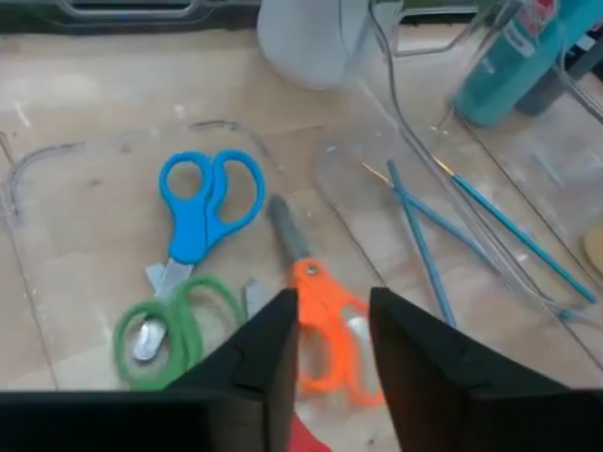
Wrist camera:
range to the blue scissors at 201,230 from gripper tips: 11.2 cm
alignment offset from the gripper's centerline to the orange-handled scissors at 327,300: 0.8 cm to the right, then 5.2 cm down
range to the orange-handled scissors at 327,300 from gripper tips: 10.6 cm
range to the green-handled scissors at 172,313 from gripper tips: 10.0 cm
